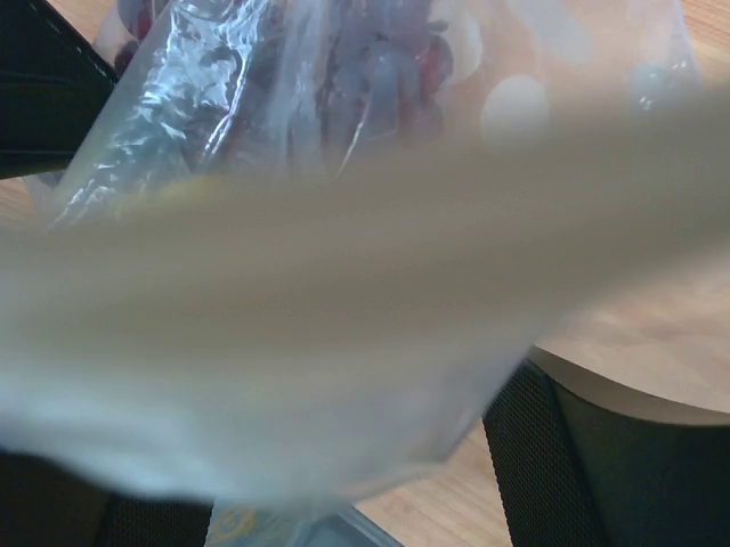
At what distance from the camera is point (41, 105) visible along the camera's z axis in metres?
0.123

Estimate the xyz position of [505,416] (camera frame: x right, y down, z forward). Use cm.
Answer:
(3.8, 3.7, 11.3)

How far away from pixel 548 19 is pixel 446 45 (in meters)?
0.041

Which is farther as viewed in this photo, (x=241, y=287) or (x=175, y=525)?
(x=241, y=287)

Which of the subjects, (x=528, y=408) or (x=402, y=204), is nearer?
(x=528, y=408)

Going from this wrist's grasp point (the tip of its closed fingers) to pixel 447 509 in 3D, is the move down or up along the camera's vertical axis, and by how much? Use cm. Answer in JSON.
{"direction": "down", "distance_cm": 7.4}

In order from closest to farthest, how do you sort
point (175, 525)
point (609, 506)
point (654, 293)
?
point (609, 506)
point (175, 525)
point (654, 293)

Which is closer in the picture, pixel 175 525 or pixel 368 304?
pixel 175 525

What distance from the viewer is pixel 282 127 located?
0.611 feet

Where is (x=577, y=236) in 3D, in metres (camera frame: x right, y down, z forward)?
(0.085, -0.014, 0.171)

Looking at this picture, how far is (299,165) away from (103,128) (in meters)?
0.072

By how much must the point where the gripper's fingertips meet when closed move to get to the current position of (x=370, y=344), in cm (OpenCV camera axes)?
(0.5, 0.8, 1.9)

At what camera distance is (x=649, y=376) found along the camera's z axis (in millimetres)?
160

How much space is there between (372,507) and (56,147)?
0.567ft

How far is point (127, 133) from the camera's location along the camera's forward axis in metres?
0.157

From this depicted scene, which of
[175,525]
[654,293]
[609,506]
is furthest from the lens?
[654,293]

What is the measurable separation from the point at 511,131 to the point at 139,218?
0.159 metres

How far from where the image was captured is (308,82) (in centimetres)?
18.6

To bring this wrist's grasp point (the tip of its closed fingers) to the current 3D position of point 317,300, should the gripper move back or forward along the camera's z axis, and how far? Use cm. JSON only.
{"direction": "forward", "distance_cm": 2.6}

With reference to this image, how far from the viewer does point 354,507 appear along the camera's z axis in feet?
0.597

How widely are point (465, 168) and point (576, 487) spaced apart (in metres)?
0.129

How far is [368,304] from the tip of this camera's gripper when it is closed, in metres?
0.027

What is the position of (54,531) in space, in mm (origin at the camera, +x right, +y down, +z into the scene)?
(-43, 37, 62)

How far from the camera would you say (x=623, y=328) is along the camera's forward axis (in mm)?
163

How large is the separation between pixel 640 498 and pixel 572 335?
4.49 inches

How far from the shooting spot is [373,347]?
16.8 cm

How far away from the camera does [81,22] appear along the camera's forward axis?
0.226 m
